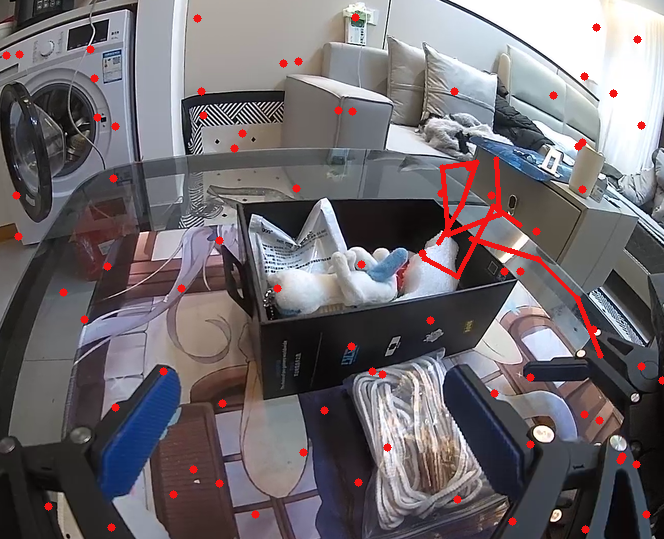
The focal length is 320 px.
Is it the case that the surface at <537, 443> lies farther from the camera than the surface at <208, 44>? nope
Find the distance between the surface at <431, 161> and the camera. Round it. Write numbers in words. one hundred five centimetres
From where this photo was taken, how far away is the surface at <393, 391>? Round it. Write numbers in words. seventeen centimetres
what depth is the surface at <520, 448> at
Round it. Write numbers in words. six centimetres
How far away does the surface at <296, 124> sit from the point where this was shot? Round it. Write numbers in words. one hundred twenty-six centimetres
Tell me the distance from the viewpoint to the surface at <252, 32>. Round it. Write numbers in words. one hundred sixteen centimetres
